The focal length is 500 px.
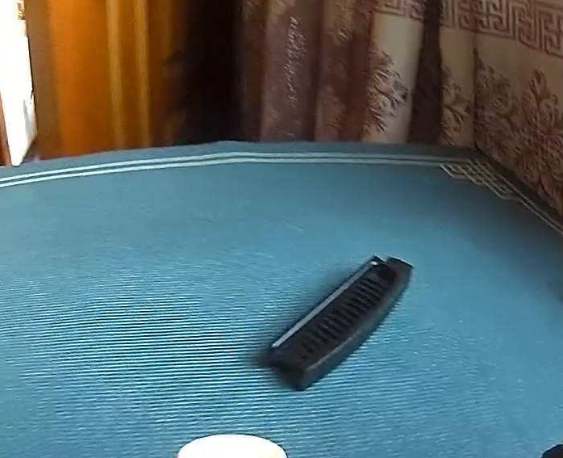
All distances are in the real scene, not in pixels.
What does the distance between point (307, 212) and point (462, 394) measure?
187mm

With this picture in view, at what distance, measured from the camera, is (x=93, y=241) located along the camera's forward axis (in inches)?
12.48

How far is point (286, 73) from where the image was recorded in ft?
2.114

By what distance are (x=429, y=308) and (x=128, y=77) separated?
1.722ft

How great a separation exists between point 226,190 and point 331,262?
12.1 cm

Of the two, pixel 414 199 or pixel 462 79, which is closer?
pixel 414 199

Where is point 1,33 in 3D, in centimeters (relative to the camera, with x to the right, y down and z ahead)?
(-130.0, -105.9, 204.3)

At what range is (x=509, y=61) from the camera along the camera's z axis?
485 mm

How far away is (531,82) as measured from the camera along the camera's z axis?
437 mm

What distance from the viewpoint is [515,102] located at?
487 millimetres

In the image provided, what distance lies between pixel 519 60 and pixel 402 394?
40.5cm

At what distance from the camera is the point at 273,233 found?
0.340 metres

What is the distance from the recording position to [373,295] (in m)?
0.256

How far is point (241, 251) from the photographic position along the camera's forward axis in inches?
12.40

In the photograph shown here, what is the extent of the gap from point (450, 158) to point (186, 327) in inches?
15.19

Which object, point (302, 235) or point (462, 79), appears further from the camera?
point (462, 79)

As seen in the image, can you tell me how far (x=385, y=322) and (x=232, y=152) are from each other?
26.0cm

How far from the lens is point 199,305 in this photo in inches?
10.42

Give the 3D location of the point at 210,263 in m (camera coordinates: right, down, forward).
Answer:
(-0.043, 0.021, 0.300)

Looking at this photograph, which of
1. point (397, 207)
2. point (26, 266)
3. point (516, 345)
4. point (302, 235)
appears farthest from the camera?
point (397, 207)

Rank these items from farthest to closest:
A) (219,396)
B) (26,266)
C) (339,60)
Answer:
(339,60) → (26,266) → (219,396)

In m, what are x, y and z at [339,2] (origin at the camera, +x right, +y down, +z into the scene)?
(0.075, -0.285, 0.569)

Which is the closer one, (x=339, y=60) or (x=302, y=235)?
(x=302, y=235)
